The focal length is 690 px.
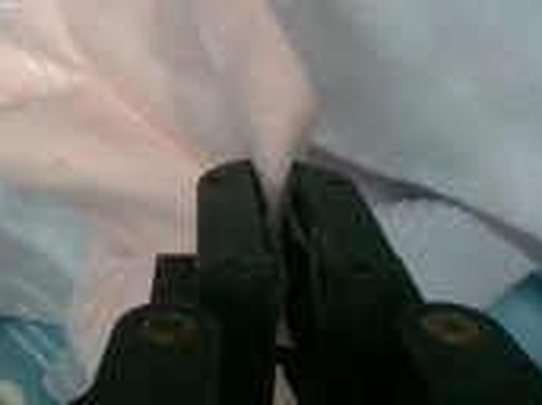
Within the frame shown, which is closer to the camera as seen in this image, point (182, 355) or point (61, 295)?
point (182, 355)

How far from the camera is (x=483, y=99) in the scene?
14.9cm

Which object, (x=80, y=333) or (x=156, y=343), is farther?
(x=80, y=333)

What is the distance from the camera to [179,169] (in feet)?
0.488

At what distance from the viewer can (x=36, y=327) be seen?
0.583 ft

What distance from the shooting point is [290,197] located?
112mm

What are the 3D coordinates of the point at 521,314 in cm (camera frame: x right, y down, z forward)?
(6.0, 2.7, 17.3)

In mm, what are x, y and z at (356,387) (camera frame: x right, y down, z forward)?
(9, 21, 79)

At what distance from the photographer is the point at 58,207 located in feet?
0.534

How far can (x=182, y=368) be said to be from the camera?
66 mm

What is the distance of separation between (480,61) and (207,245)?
8.9 cm

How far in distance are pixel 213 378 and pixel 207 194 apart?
4.1 cm

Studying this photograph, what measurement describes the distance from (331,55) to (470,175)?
4.0 centimetres

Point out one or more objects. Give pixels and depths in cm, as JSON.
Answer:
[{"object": "pink cloth", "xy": [96, 36], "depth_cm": 14.4}, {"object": "white cloth", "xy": [508, 68], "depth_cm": 14.8}]

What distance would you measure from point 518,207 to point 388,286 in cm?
8.5

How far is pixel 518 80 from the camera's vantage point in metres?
0.148

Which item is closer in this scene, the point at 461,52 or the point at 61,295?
the point at 461,52

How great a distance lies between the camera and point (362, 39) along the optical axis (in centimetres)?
14.9
